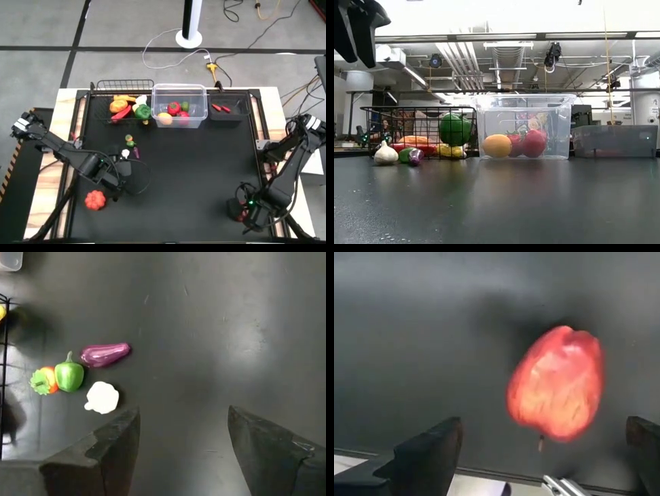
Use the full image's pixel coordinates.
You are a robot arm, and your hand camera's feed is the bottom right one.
(1) fingertips to the red fruit @ 556,382, forward component along the tool axis only?
Solution: 4.4 cm
(2) What's the sideways correction so the jaws line up with the red fruit @ 556,382?
Solution: 0.7 cm right
